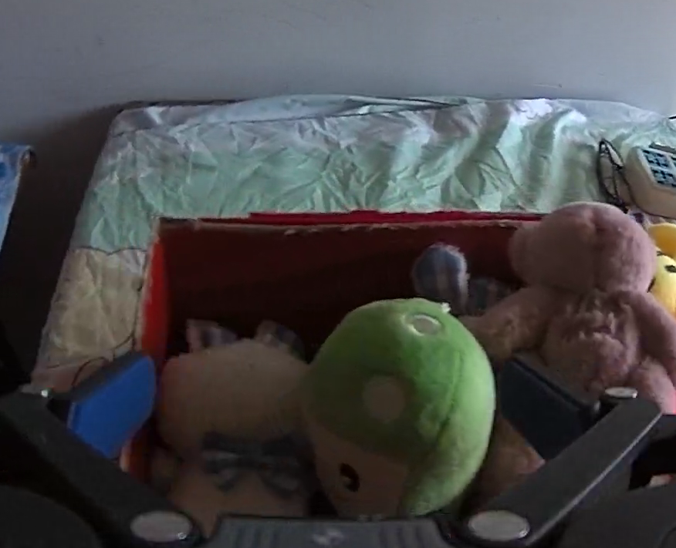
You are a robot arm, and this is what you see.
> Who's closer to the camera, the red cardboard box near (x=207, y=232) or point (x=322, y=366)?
That's point (x=322, y=366).
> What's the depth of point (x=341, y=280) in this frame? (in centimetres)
About 32 centimetres.
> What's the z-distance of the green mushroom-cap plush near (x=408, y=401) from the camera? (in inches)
7 inches from the camera.
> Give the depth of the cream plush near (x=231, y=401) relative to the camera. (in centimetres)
Looks like 23 centimetres.
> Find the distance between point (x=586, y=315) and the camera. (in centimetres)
Roughly 23 centimetres.
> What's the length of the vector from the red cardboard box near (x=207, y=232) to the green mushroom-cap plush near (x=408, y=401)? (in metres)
Around 0.15 metres, point to point.
